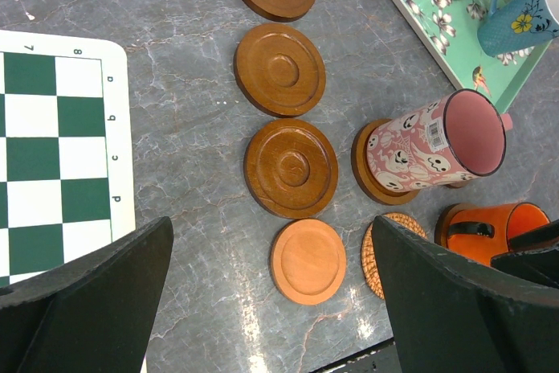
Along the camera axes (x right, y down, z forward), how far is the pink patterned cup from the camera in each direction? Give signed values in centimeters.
(14.9, -3.2, 32.0)

